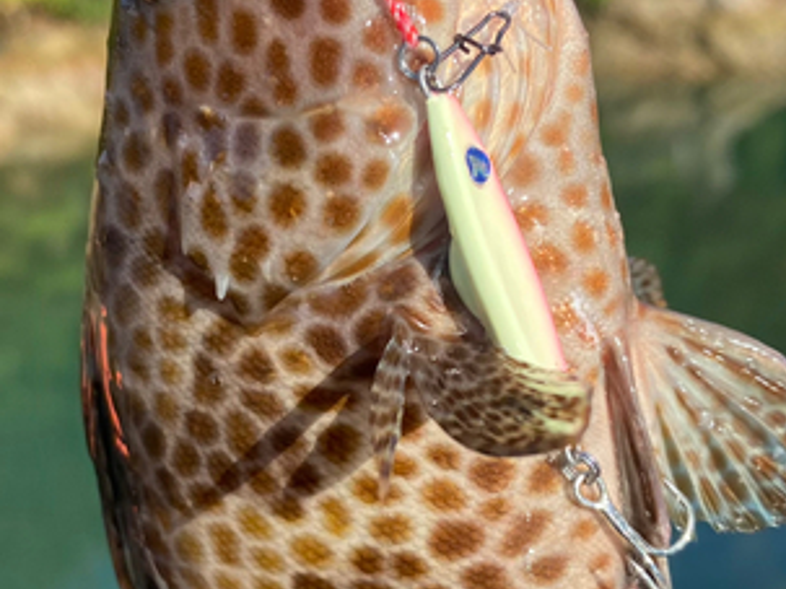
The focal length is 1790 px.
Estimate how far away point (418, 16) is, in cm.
32.7
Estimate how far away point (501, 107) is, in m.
0.338
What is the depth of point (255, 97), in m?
0.334
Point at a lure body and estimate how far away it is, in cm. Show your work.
Location: (488, 242)
Opposite edges: (434, 94), (538, 367)
Span in pixels = √((538 − 434)² + (367 − 94)²) = 292 px
True span ≈ 5.0 cm
Depth = focal length × true span ÷ span in pixels = 1790 × 5.0 ÷ 292 = 30.7 cm
